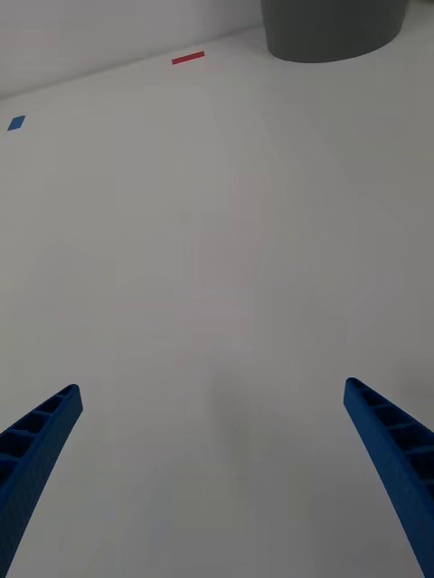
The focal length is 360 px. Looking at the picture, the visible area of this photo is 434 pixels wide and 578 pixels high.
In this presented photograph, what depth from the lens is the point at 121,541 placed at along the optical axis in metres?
0.152

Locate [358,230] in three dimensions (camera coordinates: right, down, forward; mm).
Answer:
(94, -40, 233)

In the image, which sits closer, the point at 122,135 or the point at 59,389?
the point at 59,389

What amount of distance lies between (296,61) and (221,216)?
26.9cm

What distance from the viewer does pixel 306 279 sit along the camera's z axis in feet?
0.713

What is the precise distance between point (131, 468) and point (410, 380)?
0.140 metres

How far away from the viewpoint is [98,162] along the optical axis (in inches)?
14.12

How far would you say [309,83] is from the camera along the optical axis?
372 mm

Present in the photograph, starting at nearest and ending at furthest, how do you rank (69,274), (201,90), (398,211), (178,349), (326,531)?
(326,531) → (178,349) → (398,211) → (69,274) → (201,90)

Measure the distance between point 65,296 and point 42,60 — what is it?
44.2cm

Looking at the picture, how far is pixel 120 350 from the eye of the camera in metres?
0.212

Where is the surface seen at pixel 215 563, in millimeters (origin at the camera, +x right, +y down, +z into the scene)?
(0, 109, 141)

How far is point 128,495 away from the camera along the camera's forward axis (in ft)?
0.533

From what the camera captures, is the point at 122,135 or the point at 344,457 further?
the point at 122,135

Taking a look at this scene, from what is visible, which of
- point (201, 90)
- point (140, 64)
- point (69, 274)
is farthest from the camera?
point (140, 64)

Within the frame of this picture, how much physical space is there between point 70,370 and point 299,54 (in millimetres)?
413

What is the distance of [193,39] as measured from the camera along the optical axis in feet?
1.663

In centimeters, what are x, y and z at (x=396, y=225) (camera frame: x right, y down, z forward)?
(11.7, -4.3, 22.9)

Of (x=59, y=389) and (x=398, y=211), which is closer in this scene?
(x=59, y=389)

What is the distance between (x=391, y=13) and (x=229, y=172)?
0.870 ft

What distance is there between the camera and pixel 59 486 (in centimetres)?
17.1

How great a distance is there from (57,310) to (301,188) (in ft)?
0.653

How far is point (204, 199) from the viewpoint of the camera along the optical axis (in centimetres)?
28.6
